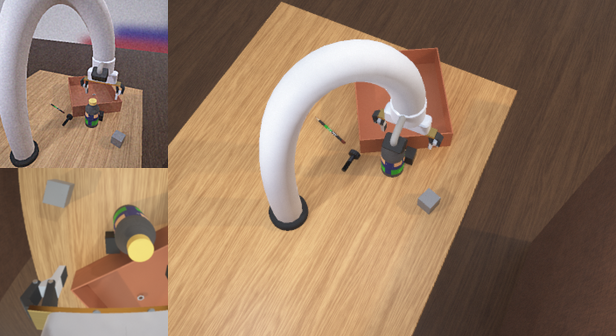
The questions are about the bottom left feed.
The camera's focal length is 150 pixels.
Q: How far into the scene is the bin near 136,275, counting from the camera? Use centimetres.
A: 32.4cm
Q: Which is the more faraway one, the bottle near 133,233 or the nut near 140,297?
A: the nut
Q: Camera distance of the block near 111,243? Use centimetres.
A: 26.4cm
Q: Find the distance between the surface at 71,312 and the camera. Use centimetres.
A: 9.2cm
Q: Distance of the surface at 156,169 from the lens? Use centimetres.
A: 21.8cm
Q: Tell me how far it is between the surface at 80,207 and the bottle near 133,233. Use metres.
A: 0.133m
